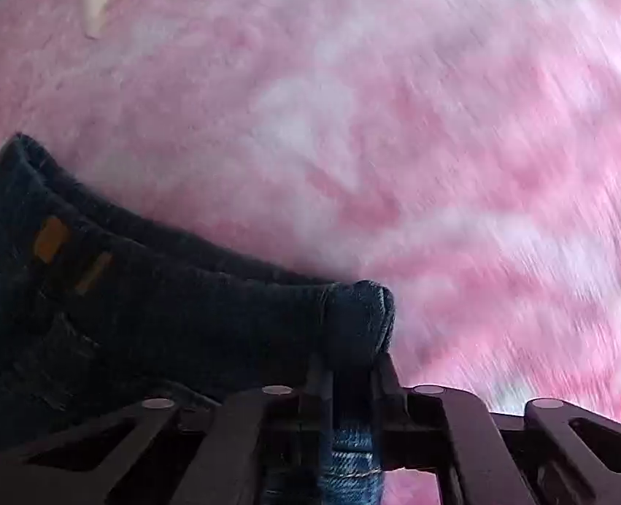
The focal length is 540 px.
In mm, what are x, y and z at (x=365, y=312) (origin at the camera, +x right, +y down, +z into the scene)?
(14, 16, 141)

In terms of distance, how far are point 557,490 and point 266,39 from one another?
0.26m

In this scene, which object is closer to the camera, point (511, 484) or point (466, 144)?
point (511, 484)

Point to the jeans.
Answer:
(96, 312)

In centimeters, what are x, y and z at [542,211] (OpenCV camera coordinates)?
(7.7, -1.3, 16.9)

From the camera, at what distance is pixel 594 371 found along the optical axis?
0.14 m

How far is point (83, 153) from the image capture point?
304 millimetres

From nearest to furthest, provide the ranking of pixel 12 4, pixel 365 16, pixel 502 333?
pixel 502 333
pixel 365 16
pixel 12 4

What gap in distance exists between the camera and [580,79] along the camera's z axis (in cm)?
17.7

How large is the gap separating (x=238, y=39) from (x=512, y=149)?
0.555 feet

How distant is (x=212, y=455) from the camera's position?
7.6cm

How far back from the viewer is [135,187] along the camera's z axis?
0.873 feet

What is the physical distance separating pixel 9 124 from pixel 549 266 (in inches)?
16.11

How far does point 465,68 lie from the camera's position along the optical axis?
0.20 meters

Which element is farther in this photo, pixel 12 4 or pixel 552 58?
pixel 12 4

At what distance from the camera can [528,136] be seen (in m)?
0.18

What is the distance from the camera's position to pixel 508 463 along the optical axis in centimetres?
7.1

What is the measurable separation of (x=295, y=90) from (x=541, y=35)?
4.44 inches
